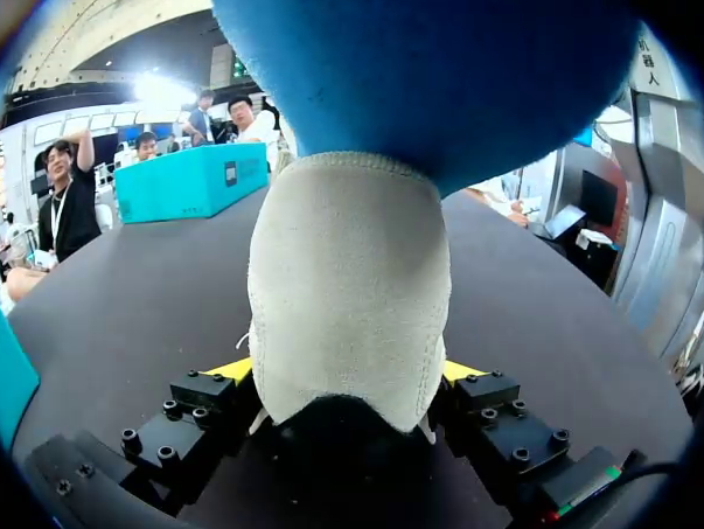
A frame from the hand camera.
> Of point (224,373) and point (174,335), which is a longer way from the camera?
point (174,335)
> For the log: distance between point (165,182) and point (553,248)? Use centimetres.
142.0
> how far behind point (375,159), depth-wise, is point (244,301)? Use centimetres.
14.0
